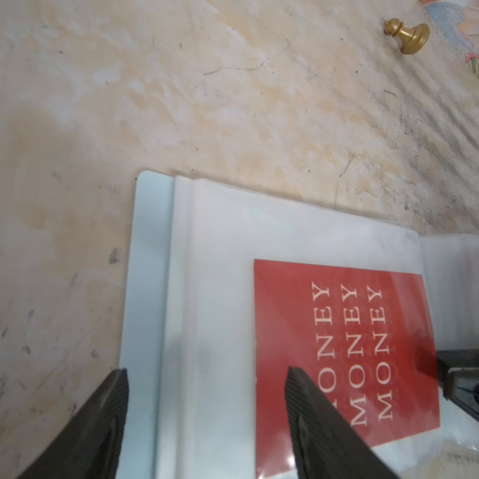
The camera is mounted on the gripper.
(1) Would you say the red photo card @ x=341, y=321 is left or right of the gripper?
Solution: right
(2) Forward gap along the gripper's axis between gripper tips and the red photo card @ x=341, y=321? In cm, please. Number only.
Solution: 4.8
